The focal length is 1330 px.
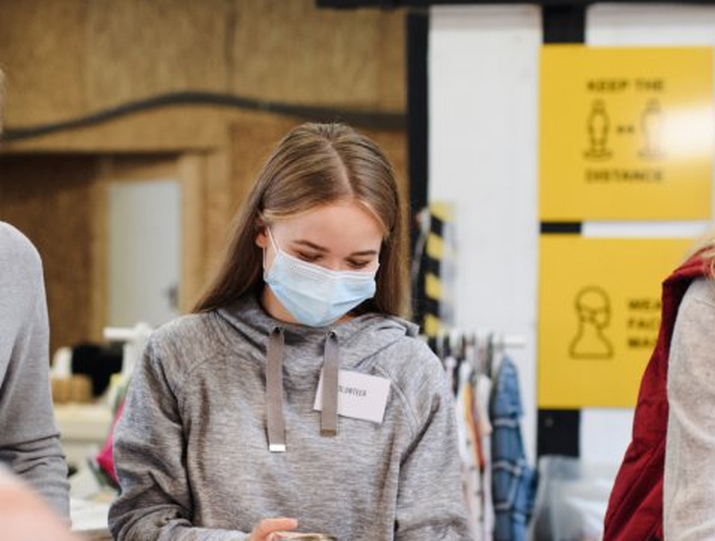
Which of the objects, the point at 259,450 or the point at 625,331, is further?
the point at 625,331

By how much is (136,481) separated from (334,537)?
1.18ft

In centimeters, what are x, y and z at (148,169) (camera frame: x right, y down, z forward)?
(-165, -79, 1045)

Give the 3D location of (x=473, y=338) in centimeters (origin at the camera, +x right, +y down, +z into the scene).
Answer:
(33, 20, 383)

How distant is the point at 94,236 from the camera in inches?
412

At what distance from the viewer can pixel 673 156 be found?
4.25 m

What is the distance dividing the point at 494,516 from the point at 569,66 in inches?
57.6

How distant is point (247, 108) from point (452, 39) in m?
5.98

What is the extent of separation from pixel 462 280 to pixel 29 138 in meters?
6.79

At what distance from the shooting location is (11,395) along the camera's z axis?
182cm

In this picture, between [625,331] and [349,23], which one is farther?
[349,23]

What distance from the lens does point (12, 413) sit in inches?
71.8

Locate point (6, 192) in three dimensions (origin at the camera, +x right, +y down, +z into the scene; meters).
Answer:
(-2.83, -0.63, 10.64)

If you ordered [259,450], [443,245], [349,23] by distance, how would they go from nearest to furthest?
[259,450] → [443,245] → [349,23]

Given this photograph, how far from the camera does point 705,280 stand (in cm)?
183

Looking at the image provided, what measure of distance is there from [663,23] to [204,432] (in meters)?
2.89

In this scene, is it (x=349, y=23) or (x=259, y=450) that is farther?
(x=349, y=23)

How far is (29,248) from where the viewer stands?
6.11 ft

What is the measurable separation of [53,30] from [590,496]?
7475 mm

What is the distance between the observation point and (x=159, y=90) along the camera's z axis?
1029 cm

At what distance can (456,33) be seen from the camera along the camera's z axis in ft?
14.1

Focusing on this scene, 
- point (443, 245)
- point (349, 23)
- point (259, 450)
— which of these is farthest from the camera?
point (349, 23)

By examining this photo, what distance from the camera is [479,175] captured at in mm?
4299
